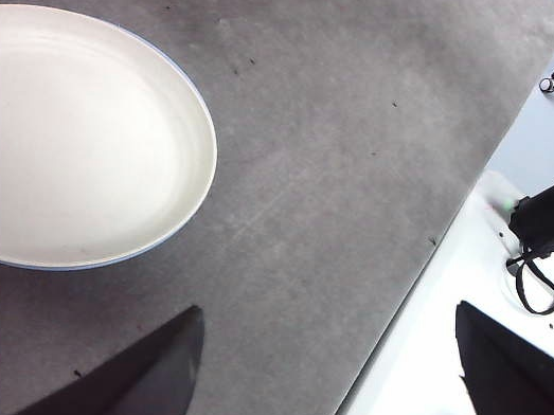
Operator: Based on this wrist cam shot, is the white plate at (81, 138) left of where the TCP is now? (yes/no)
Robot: Yes.
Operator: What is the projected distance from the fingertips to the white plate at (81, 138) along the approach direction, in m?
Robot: 0.221 m.
